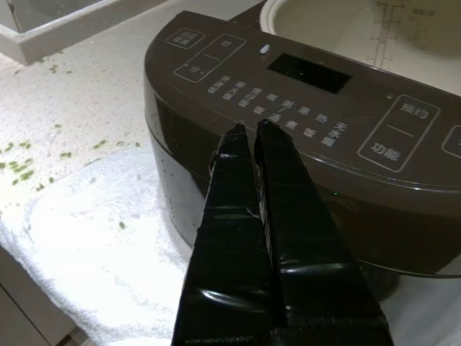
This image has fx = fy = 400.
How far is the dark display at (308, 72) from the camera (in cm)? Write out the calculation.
Actual size ≈ 4.0 cm
Edges: (274, 60), (344, 85)
Size in the image = sqrt((344 - 274)^2 + (85 - 60)^2) = 74 px
Depth = focal length * actual size / size in the image = 400 * 4.0 / 74 = 21.6 cm
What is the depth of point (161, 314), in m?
0.31
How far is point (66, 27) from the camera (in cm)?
62.3
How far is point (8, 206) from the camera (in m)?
0.41
